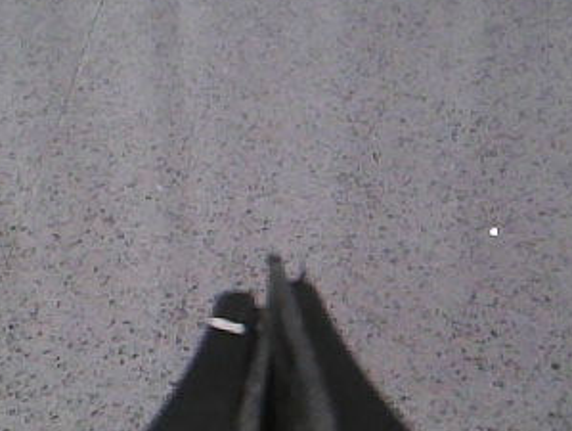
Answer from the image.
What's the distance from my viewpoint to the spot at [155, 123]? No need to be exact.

Depth: 52 centimetres.

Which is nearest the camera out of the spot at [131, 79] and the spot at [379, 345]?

The spot at [379, 345] is closer.

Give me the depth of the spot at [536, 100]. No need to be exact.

Close to 54 centimetres.

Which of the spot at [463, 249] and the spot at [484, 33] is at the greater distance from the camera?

The spot at [484, 33] is deeper.

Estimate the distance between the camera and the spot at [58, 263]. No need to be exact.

It's roughly 44 centimetres from the lens.

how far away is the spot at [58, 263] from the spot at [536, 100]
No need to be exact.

Around 28 centimetres.

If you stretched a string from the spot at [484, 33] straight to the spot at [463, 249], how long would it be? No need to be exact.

They're about 21 centimetres apart.

